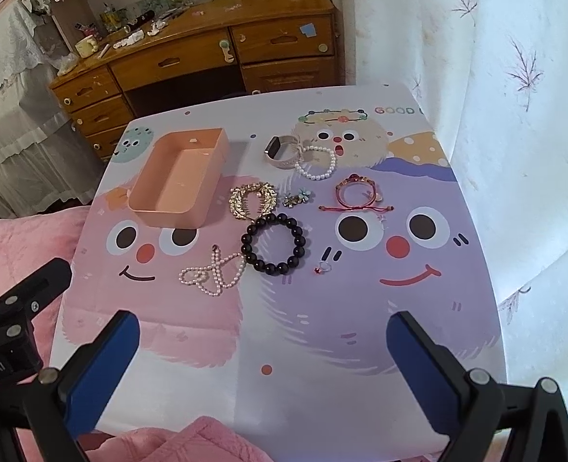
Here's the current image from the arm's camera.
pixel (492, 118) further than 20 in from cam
no

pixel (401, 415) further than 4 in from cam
yes

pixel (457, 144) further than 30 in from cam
no

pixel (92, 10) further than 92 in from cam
no

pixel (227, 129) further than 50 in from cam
no

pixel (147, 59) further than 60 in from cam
no

